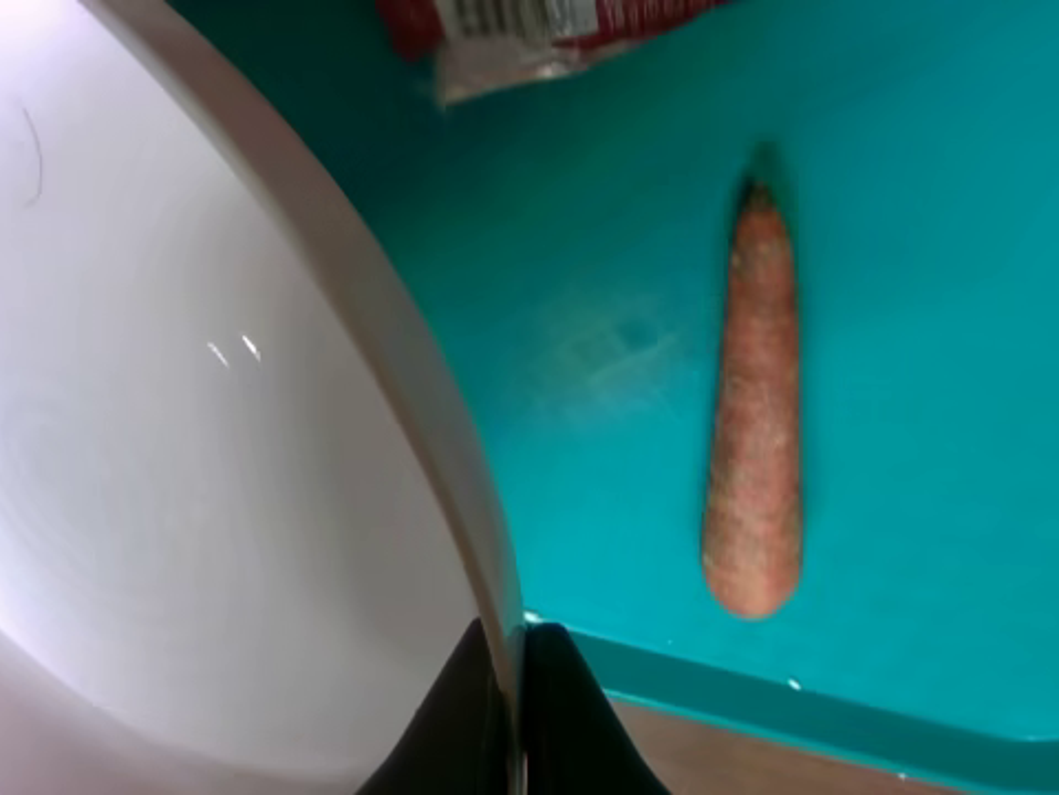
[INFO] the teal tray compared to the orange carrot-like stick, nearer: orange carrot-like stick
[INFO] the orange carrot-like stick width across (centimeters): 1.9
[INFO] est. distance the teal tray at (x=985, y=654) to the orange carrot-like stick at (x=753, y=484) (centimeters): 12.3
